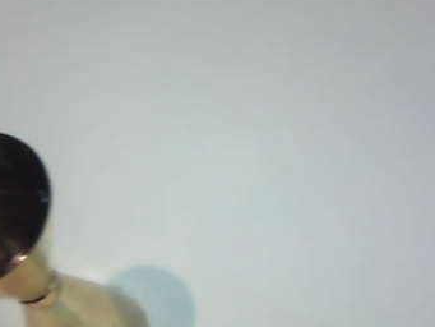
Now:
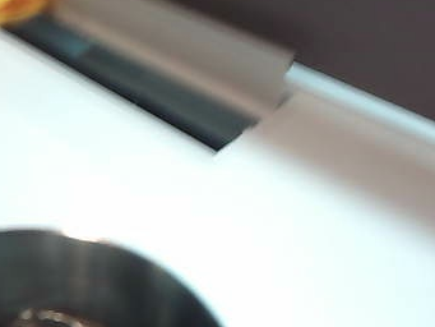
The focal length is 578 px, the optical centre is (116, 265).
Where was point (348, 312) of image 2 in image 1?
out of view
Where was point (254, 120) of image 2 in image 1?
out of view
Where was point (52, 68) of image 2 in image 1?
out of view
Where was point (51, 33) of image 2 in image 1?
out of view
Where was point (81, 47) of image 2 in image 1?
out of view
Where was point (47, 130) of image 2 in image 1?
out of view
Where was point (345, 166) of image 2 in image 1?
out of view
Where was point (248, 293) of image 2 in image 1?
out of view
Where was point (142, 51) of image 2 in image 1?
out of view
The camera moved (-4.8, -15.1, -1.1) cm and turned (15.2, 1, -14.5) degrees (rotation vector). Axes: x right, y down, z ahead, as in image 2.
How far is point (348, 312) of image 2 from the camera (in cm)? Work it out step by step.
Match in image 1: out of view, so can't triangulate
Estimated depth ~ 41.0 cm
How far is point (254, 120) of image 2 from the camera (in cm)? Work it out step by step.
Match in image 1: out of view, so can't triangulate
Estimated depth ~ 55.5 cm
